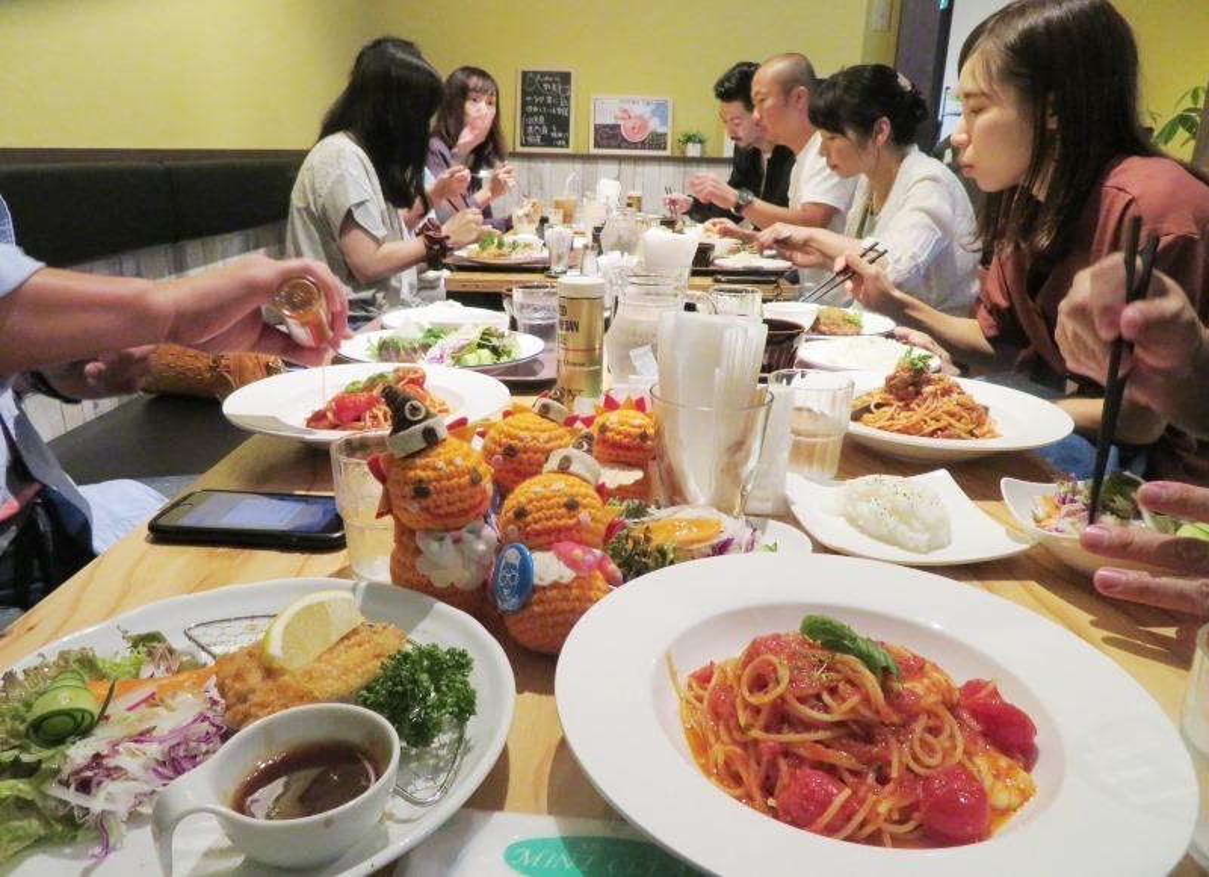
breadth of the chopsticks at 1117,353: 0.008 m
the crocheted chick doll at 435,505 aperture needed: 0.060 m
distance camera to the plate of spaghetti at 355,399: 0.872 m
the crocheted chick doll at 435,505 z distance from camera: 0.528 m
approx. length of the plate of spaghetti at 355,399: 0.263 m
